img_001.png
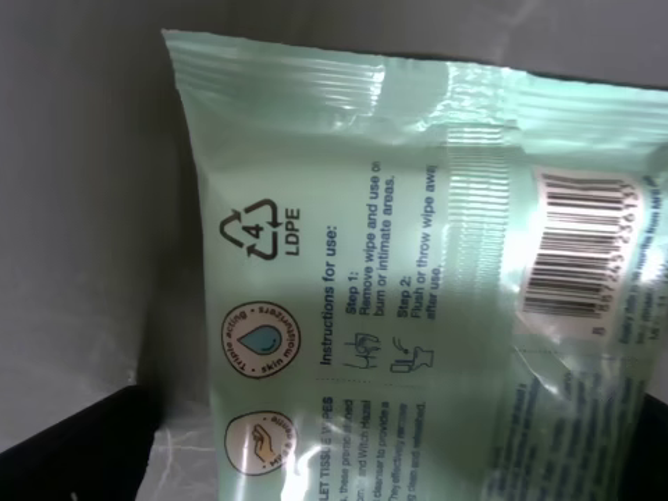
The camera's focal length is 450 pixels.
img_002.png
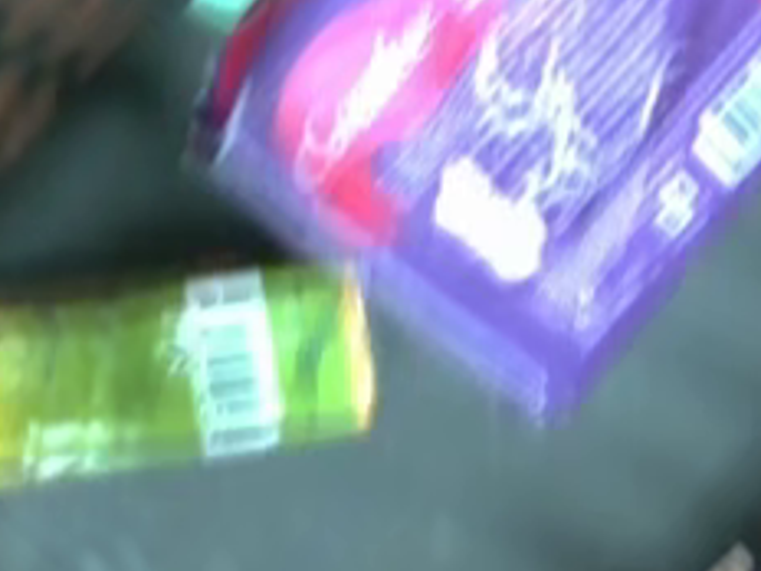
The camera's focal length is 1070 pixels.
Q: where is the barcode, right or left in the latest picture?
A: left
